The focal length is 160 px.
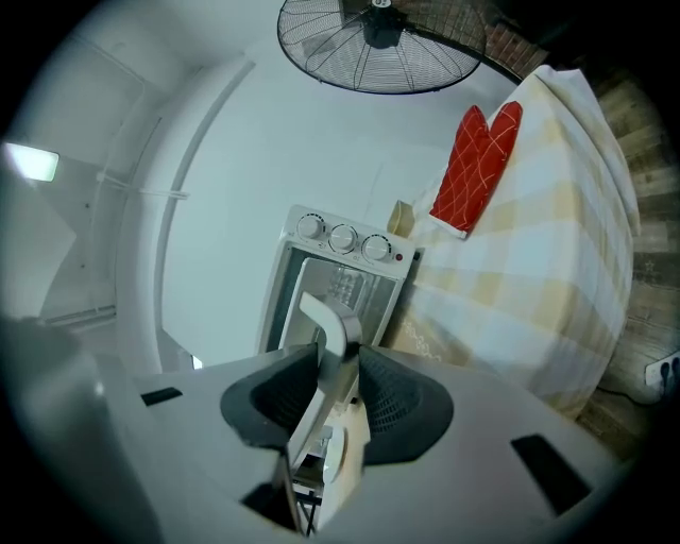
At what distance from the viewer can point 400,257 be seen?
27.9 centimetres

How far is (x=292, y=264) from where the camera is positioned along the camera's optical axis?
0.32 m

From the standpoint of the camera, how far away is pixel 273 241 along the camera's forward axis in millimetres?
696

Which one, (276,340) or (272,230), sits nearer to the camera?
(276,340)

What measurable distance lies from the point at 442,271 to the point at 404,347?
0.446 ft

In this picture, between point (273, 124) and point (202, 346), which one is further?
point (202, 346)

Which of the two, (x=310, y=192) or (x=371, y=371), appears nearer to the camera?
(x=371, y=371)

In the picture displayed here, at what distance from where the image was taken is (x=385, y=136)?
2.030ft

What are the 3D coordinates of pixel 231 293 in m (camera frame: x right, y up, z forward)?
(-0.562, -0.138, 0.734)

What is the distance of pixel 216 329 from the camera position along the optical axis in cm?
75.9

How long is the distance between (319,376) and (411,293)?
0.24 metres

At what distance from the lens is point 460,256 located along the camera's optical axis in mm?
171

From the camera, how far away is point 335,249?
0.29m

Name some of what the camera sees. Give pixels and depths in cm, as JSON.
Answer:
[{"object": "white door handle", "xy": [332, 329], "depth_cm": 10.3}]

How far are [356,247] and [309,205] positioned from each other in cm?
48.0

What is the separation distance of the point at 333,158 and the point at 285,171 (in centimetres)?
23.3

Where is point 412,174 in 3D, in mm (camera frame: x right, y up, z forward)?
(321, 406, 615)

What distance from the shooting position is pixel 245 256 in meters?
0.71
